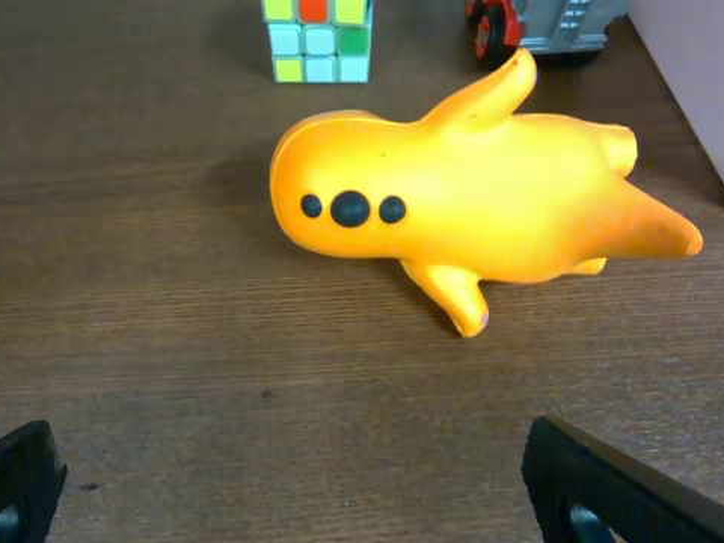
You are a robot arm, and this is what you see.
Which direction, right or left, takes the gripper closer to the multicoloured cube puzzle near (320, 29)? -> Right.
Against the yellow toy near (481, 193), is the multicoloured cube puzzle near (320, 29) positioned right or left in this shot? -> Left.
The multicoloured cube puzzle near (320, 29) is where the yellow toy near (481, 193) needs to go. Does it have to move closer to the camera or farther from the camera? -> Farther.
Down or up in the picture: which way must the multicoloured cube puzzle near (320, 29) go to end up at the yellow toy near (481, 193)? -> Down.
